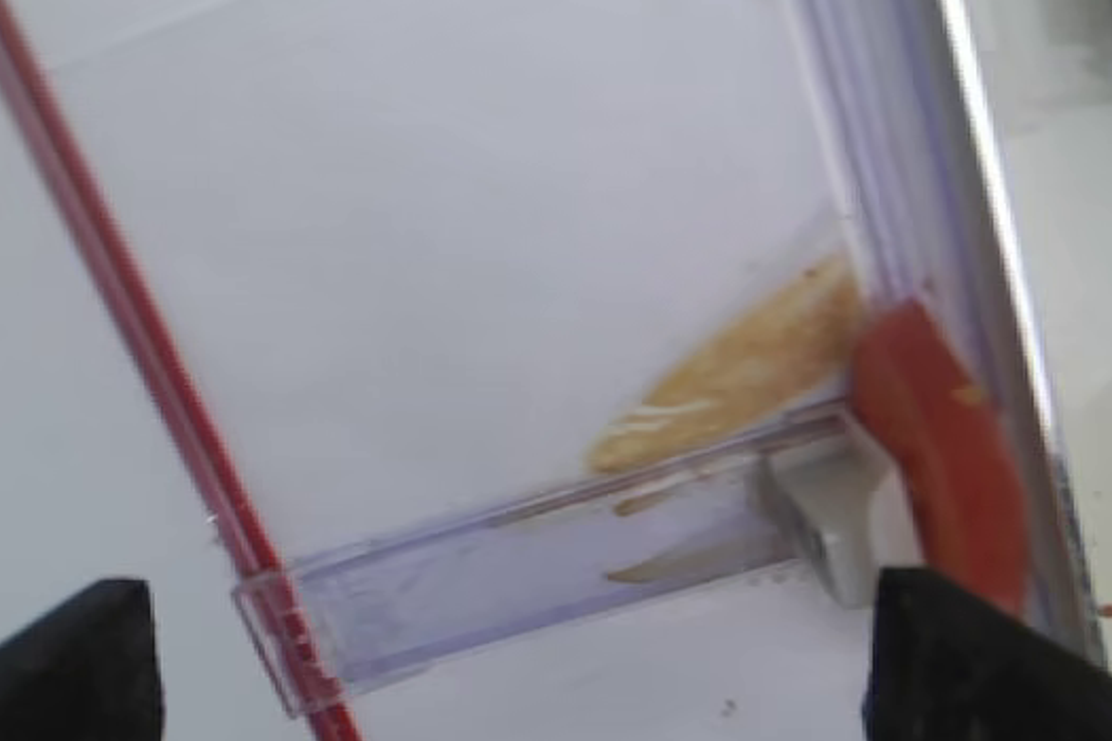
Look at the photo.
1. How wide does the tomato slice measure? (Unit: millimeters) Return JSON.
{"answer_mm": 19}
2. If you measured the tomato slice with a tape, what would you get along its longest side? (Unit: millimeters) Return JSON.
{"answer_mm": 61}
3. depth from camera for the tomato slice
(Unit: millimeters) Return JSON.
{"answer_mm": 196}
